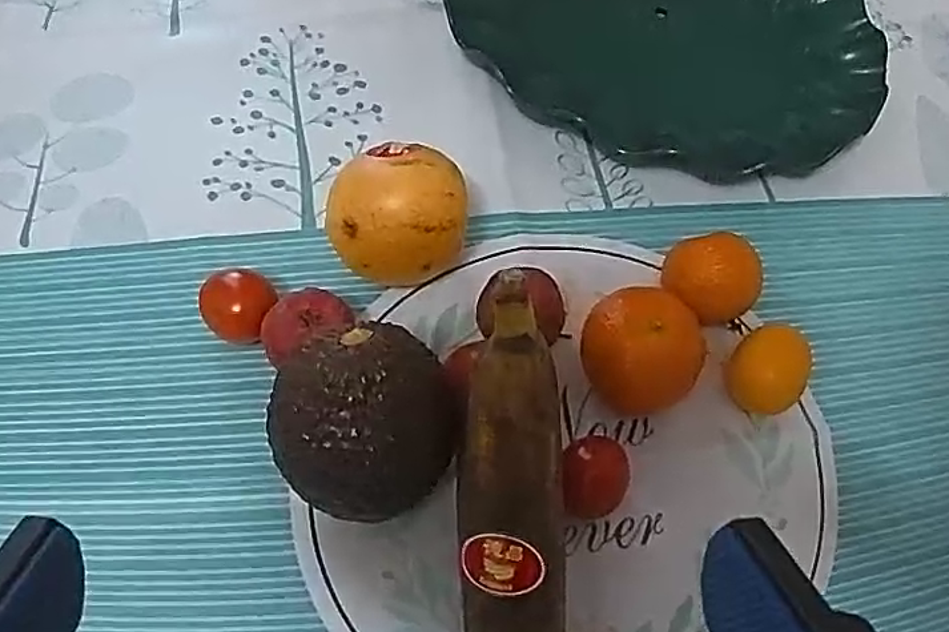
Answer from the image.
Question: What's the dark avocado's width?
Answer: Approximately 58 mm.

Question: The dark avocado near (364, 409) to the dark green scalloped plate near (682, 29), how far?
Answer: Approximately 287 mm.

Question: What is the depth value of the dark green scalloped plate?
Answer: Approximately 393 mm.

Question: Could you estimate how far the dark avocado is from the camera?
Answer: Approximately 231 mm.

